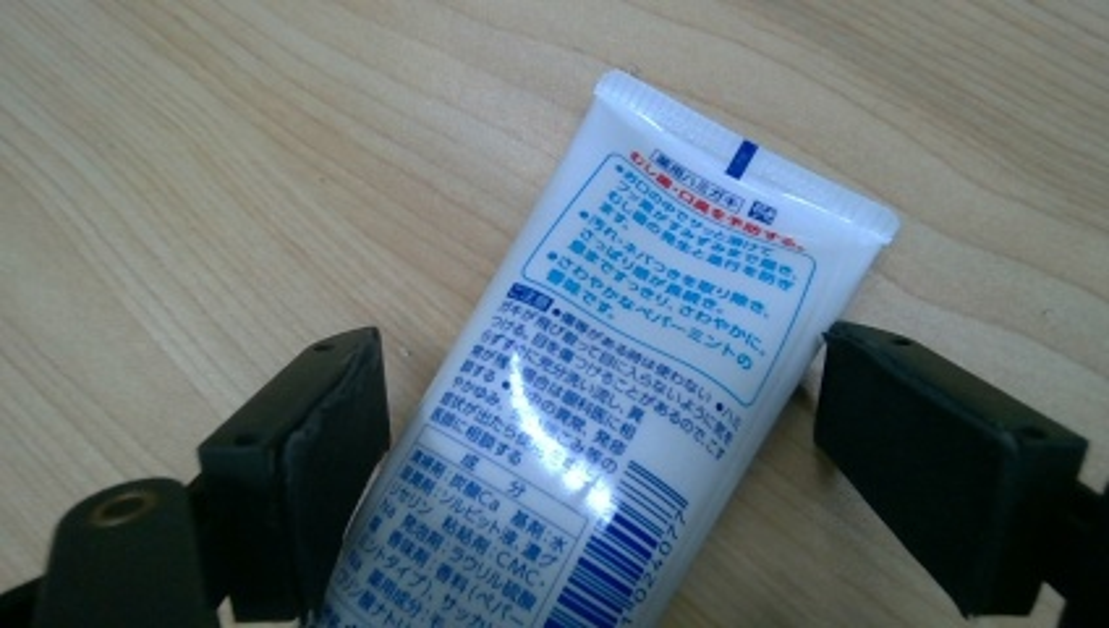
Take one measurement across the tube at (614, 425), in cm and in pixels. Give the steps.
True span ≈ 5.3 cm
Edge pixels: (461, 338), (732, 492)
Span in pixels = √((732 − 461)² + (492 − 338)²) = 312 px
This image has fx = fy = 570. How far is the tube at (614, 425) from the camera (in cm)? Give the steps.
Depth = focal length × true span ÷ span in pixels = 570 × 5.3 ÷ 312 = 9.7 cm
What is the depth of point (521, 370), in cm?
9.4
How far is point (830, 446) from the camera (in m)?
0.098
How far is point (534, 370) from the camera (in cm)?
9.4
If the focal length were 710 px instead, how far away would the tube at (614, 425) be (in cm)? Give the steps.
Depth = focal length × true span ÷ span in pixels = 710 × 5.3 ÷ 312 = 12.1 cm
